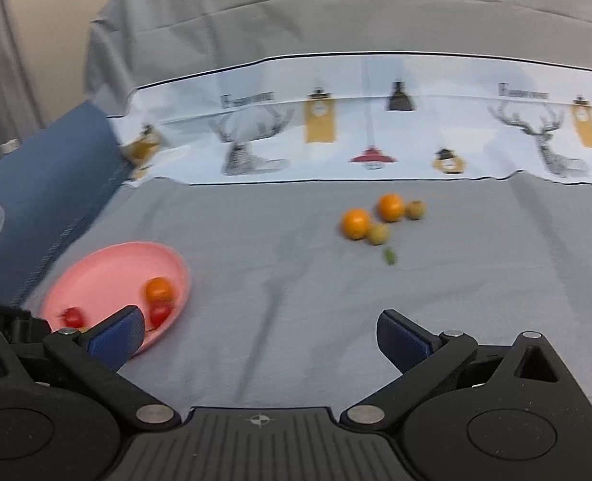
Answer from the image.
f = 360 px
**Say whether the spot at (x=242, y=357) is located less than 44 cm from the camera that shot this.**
yes

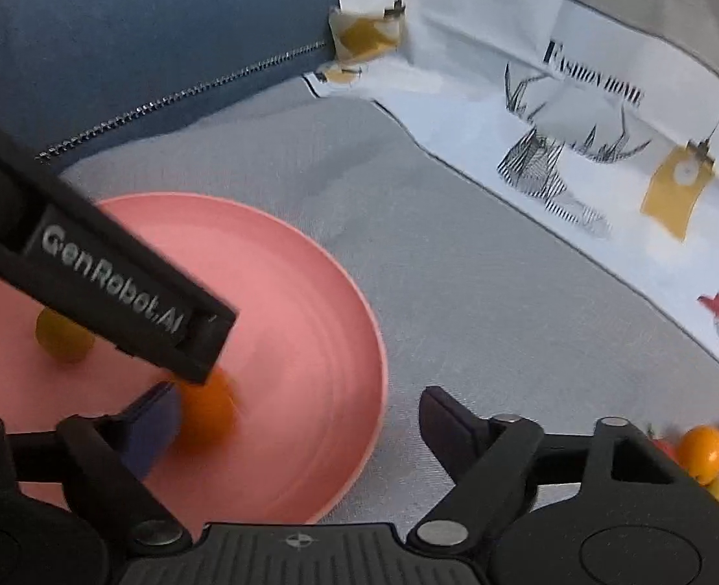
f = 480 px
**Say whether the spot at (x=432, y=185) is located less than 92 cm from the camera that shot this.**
yes

